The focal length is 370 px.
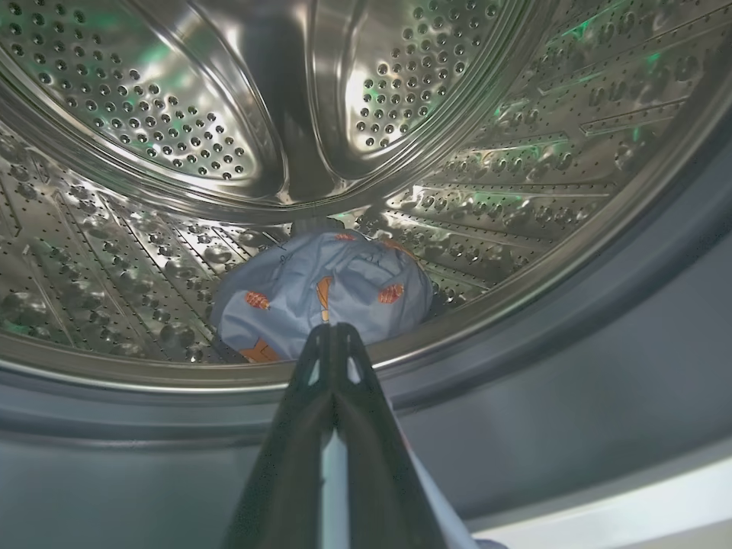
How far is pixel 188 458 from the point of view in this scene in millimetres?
161

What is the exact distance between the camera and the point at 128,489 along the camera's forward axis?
14.4 cm

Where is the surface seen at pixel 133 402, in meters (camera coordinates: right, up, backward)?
(-0.112, -0.062, -0.171)

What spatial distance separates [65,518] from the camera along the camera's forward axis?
5.00 inches

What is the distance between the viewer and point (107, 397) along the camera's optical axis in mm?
168

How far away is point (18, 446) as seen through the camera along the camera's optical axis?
0.139m

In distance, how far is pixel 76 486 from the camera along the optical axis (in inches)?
5.41

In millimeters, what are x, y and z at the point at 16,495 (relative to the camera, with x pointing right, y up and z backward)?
(-134, -85, -127)

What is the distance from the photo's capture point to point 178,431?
16.9cm

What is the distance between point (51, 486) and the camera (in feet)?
0.438

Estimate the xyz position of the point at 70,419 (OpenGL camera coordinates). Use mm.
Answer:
(-134, -66, -156)

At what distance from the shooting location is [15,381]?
0.502 feet
